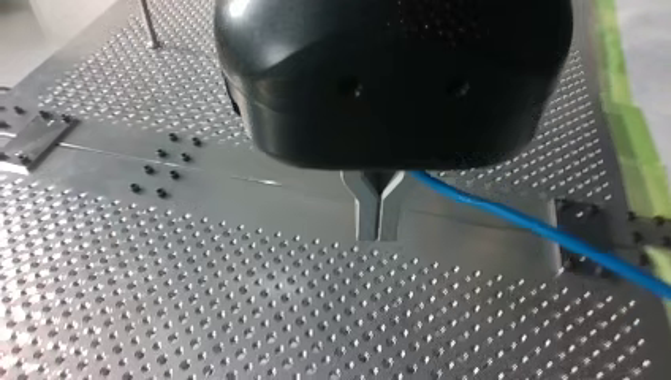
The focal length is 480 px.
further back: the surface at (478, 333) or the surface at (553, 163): the surface at (553, 163)
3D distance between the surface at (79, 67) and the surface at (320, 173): 0.41m
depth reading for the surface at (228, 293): 0.44m
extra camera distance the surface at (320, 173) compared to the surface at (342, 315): 0.13m
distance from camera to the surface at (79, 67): 0.69m
